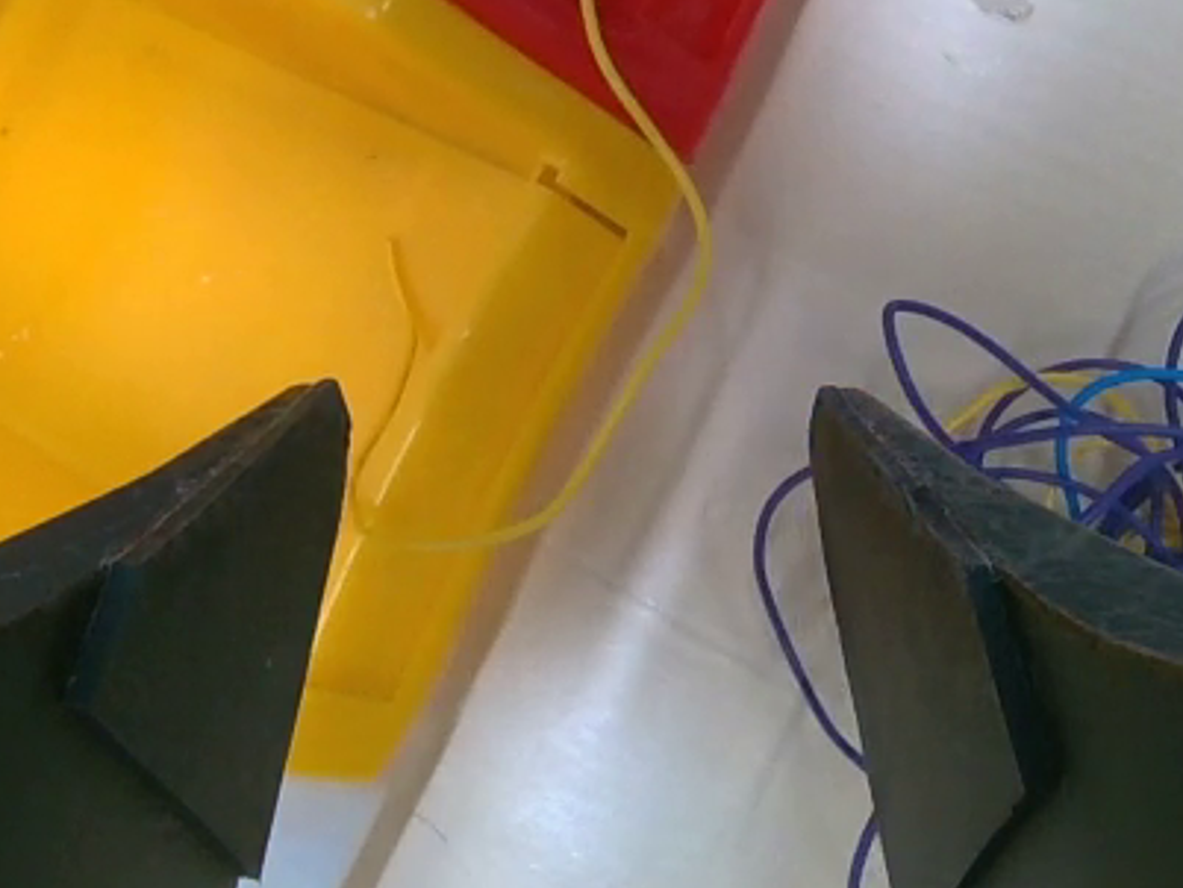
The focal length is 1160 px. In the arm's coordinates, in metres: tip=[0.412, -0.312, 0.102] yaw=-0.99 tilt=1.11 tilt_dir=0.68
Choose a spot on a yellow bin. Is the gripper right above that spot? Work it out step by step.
Yellow bin: at (72, 154)
Spot straight below the gripper: (671, 447)
Offset right in the image ≈ -0.134 m
Offset up in the image ≈ 0.067 m
Image right, in the arm's axes = (cos(yaw), sin(yaw)) = (cos(-0.99), sin(-0.99)) = (0.549, -0.836)
Image up, in the arm's axes = (-sin(yaw), cos(yaw)) = (0.836, 0.549)
Move = offset right * image right + offset up * image up = -0.134 * (0.549, -0.836) + 0.067 * (0.836, 0.549) = (-0.018, 0.149) m
Goal = tip + move = (0.412, -0.312) + (-0.018, 0.149) = (0.394, -0.163) m
Length of the move = sqrt((-0.018)^2 + 0.149^2) = 0.150 m
Lined up (within 0.02 m)? 0.150 >= 0.02, so no
